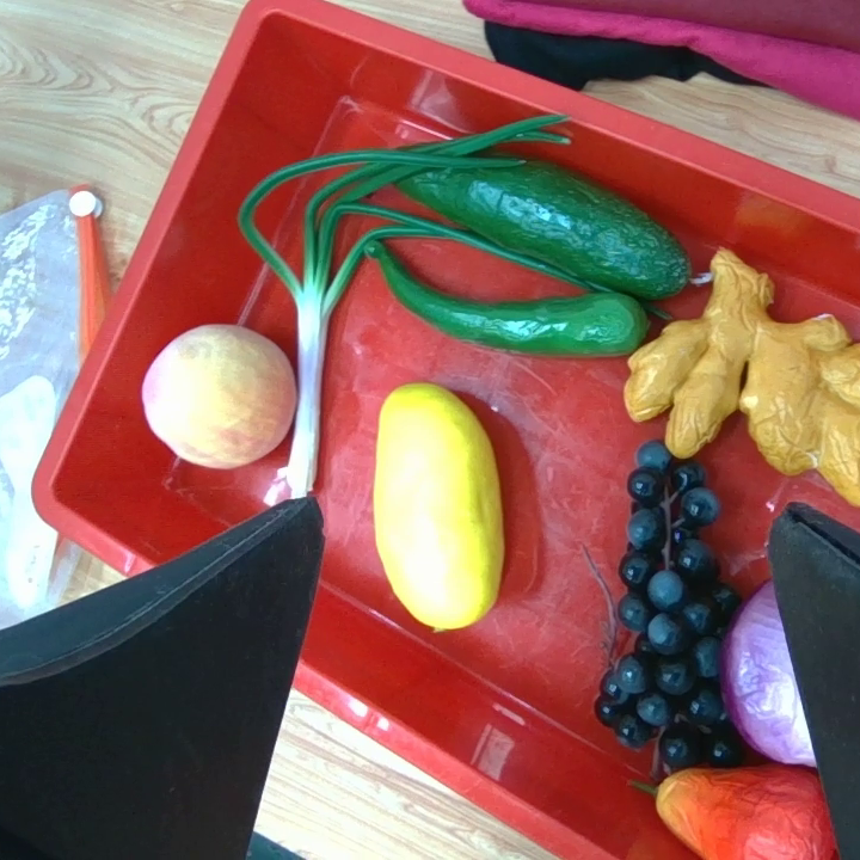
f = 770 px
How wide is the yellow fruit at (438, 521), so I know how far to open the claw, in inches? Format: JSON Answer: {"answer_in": 2.4}
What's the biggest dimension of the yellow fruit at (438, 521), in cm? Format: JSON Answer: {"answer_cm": 11.6}
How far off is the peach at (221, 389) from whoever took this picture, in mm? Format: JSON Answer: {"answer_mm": 377}
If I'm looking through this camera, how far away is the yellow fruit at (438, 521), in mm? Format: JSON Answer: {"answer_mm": 354}
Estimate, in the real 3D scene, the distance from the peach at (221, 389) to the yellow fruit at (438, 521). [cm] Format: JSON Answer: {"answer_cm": 12.8}
